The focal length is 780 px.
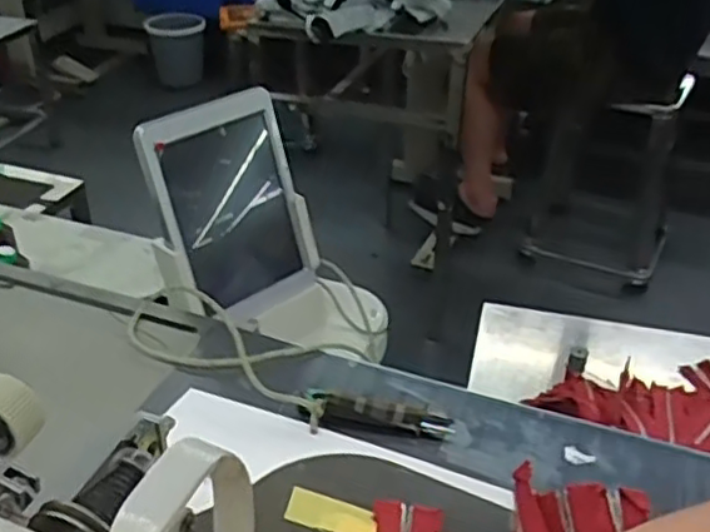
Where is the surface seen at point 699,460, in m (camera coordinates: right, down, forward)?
(0.220, 0.125, 0.515)

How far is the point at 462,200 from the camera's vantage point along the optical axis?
244.4cm

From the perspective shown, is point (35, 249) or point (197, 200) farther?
point (35, 249)

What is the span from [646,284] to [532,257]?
0.988 feet

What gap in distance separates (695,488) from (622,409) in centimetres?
36.5

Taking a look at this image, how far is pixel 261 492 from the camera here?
1.562ft

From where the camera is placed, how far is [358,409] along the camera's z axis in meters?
0.532

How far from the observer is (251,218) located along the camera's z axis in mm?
760

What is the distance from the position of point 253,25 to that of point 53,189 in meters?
0.620

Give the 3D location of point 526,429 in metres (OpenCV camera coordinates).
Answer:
(0.113, 0.108, 0.523)

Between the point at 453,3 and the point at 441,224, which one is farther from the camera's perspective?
the point at 441,224

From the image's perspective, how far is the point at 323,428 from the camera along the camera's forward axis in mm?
521

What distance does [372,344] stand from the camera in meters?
0.797

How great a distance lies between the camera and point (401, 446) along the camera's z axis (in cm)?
51.1

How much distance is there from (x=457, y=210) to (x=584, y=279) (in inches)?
18.32

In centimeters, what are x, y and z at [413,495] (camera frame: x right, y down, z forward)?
(3.5, 13.8, 47.4)

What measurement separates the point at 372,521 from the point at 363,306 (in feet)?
1.288

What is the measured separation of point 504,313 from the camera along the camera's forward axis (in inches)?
42.34

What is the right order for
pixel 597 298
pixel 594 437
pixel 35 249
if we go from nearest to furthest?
pixel 594 437, pixel 35 249, pixel 597 298

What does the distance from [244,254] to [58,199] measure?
99.9cm

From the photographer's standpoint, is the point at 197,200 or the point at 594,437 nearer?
the point at 594,437

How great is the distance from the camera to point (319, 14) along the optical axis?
5.836ft

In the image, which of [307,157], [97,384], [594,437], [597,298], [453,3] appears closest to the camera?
[594,437]
